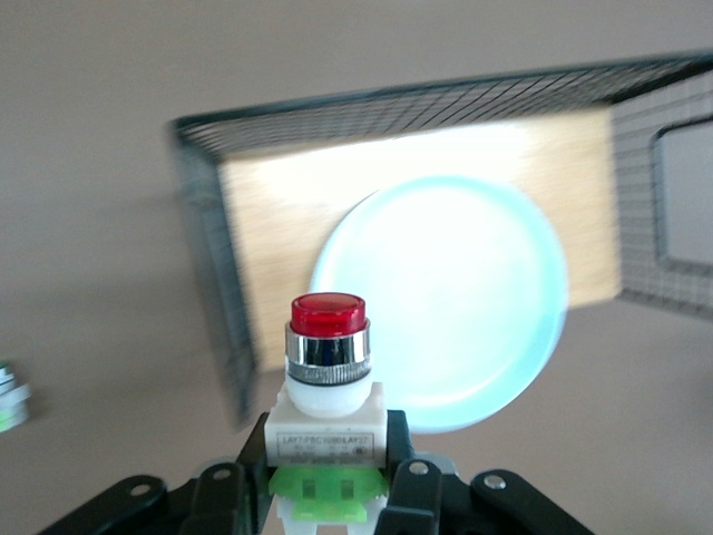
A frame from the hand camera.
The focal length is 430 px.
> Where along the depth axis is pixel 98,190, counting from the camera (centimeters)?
42.6 cm
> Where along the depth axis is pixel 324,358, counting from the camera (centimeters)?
13.2 cm
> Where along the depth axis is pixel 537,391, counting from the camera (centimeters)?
53.3 cm
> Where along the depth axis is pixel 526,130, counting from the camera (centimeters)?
32.5 cm
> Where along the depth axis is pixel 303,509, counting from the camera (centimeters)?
13.8 cm
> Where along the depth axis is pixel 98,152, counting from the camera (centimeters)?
42.2 cm
